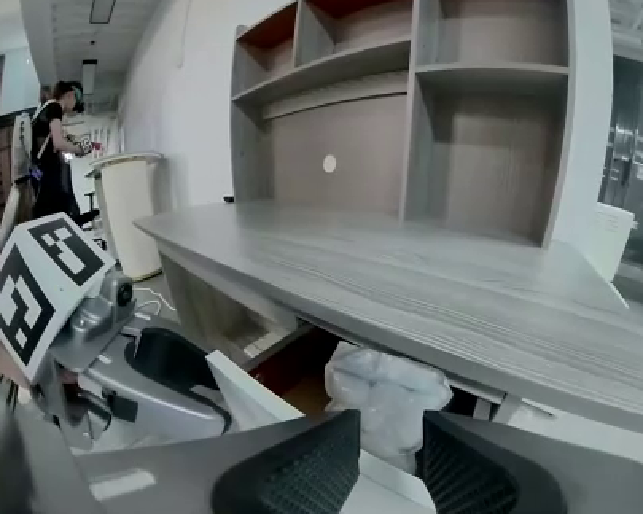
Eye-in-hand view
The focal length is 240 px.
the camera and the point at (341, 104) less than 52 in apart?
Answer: Yep
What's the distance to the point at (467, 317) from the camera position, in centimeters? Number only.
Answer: 11.7
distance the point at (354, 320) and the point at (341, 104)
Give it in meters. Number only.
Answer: 0.657
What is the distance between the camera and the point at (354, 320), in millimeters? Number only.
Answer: 131
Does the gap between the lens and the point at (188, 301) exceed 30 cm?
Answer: Yep
